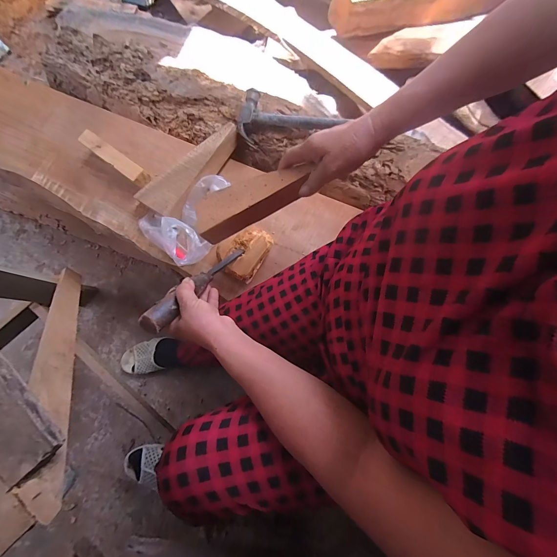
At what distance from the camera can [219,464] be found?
0.963ft

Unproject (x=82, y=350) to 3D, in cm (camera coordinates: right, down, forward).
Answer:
(-50.6, 18.6, 75.0)

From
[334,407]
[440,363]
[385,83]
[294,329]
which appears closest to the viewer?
[440,363]

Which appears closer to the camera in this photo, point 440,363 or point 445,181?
point 440,363

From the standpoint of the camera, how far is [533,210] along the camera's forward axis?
0.504ft

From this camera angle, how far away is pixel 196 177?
1.951ft

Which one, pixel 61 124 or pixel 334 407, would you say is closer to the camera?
pixel 334 407

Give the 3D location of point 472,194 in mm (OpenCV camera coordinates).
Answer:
(121, -52, 181)

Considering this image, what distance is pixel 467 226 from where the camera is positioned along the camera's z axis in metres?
0.183

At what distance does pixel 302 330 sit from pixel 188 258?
0.259 m

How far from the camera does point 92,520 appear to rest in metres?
0.818

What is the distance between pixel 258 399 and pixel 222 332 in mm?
92

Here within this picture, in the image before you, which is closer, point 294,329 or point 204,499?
point 204,499

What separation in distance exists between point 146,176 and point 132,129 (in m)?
0.179

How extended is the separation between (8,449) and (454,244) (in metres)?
0.421

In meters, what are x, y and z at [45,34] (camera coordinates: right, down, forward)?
(-0.957, -1.001, 1.196)

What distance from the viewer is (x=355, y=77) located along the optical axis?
882 mm

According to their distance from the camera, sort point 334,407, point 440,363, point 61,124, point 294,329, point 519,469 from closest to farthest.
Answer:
1. point 519,469
2. point 440,363
3. point 334,407
4. point 294,329
5. point 61,124

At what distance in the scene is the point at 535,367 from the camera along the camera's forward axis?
141 mm

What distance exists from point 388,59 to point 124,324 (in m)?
1.226

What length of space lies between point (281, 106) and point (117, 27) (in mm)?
770

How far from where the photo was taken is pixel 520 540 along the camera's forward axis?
11.6 centimetres

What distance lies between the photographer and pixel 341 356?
32.7cm
